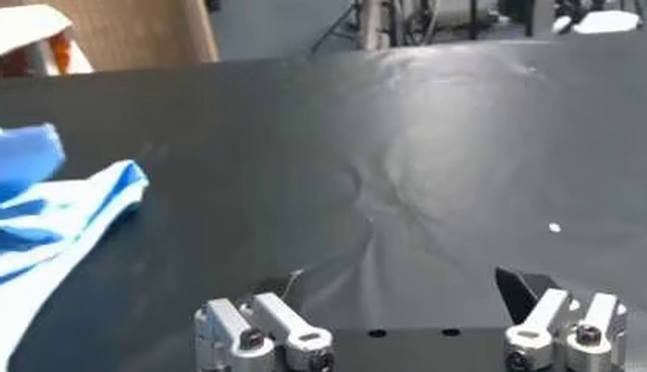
### What's the depth to the surface at x=568, y=48?
54.3 centimetres

### As seen in the photo, which lies farther from the camera: the surface at x=646, y=177 or the surface at x=64, y=205?
the surface at x=64, y=205

### If I'm looking through this camera, how far away is the surface at x=58, y=24?
122.3 centimetres

### Where along the depth axis is the surface at x=435, y=72, counting from the camera?
53.2 centimetres

### What's the z-distance of the surface at x=574, y=165 from the camera?
34.4 centimetres

### What's the range from the camera to the surface at x=481, y=199?
32.6 centimetres

